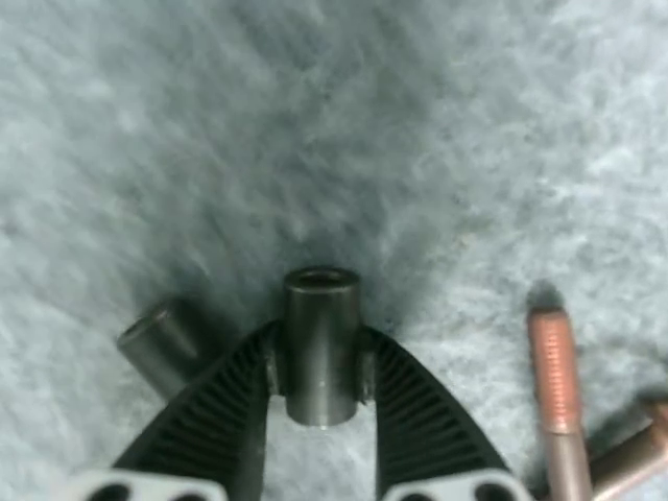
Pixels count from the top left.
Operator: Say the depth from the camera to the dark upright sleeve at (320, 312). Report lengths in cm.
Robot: 10.0 cm
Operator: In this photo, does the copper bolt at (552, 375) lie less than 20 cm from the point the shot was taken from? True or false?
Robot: true
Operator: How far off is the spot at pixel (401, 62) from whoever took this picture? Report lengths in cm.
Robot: 9.9 cm
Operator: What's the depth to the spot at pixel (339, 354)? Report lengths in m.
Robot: 0.103 m
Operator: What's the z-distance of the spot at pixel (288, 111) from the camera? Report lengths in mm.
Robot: 102 mm
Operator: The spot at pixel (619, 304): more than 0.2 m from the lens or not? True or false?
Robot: false
